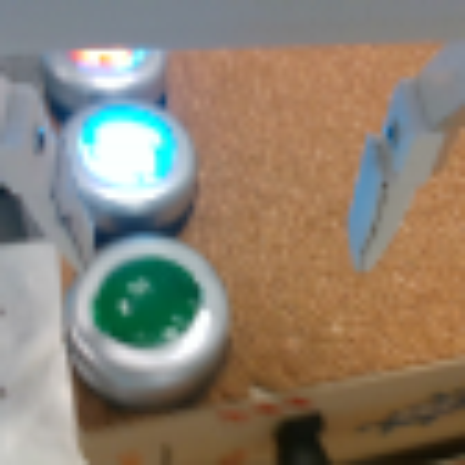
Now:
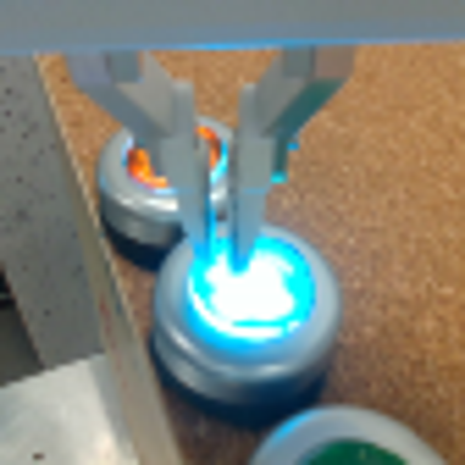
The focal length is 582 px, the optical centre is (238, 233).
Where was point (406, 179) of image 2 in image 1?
[299, 105]
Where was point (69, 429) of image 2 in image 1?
[26, 289]
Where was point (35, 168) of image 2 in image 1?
hidden
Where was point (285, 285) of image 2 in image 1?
[150, 149]
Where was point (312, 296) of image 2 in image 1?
[169, 161]
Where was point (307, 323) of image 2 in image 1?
[159, 179]
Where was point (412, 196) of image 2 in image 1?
[298, 118]
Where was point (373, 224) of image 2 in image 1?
[258, 133]
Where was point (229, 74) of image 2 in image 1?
out of view
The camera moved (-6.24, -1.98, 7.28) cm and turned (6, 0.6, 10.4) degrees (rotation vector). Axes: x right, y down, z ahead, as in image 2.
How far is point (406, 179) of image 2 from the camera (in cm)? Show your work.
Same point in image 1: (299, 105)
Lens distortion: small
Corrected for the turn = (299, 105) rotated by (-6, -0.6, -10.4) degrees = (274, 159)
Disparity in x = 274 − 406 = -132 px
Pixels from centre = 274 − 238 = 36 px
Depth = (focal length × move right − pixels from centre × move ahead) / disparity = (582 × (-6.24) − 36 × 7.28) / (-132) = (-3631.68 − 262.08) / (-132) = -3893.76 / (-132) = 29.5 cm
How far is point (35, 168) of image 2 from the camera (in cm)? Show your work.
Same point in image 1: hidden, so can't triangulate
Depth by eye ≈ 104.4 cm
